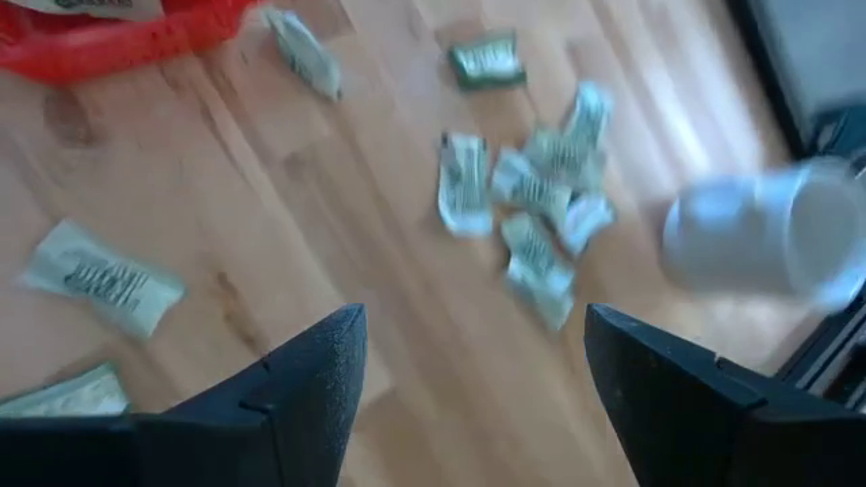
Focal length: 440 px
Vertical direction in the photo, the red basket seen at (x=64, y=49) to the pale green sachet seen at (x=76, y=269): down.
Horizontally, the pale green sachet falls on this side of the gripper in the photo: left
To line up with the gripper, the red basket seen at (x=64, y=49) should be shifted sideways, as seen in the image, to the right.
